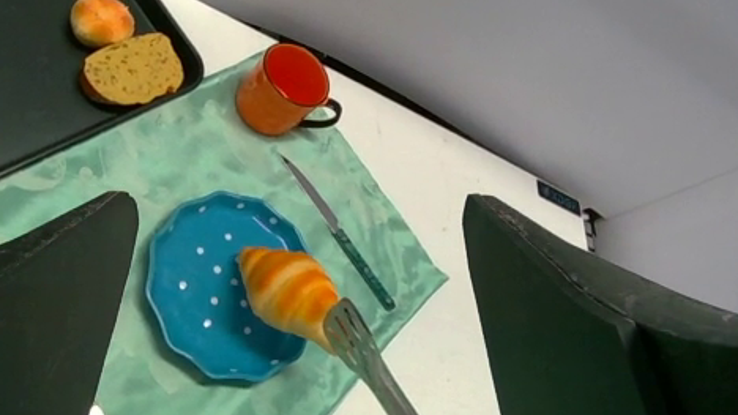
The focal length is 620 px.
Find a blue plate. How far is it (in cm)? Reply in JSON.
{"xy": [196, 294], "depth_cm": 61.9}
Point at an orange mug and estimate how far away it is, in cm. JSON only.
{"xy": [284, 89], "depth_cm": 71.1}
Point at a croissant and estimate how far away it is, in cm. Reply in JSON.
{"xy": [290, 291], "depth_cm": 57.9}
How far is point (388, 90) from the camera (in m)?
0.950
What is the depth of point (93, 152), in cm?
63.0
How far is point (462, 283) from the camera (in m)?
0.844
